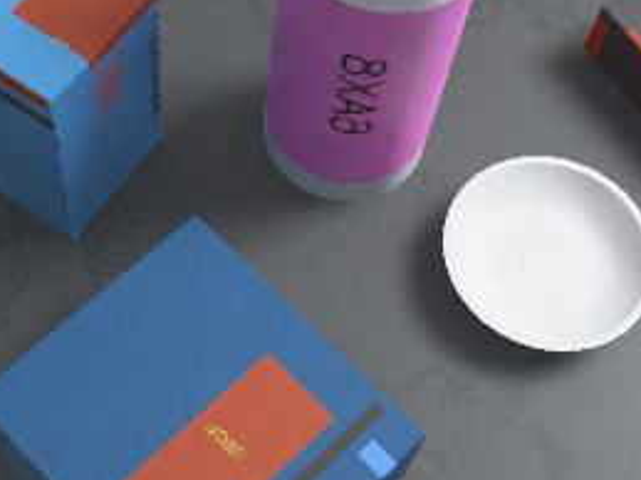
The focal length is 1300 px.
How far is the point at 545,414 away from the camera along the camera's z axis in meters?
0.490

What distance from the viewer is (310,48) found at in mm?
441

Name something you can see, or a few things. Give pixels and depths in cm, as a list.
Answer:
- box [196, 439]: 42.4 cm
- bowl [550, 253]: 51.6 cm

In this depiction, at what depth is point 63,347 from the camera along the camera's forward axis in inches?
17.07

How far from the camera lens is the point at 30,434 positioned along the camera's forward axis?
41.9 centimetres

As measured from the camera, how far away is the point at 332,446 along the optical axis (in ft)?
1.403
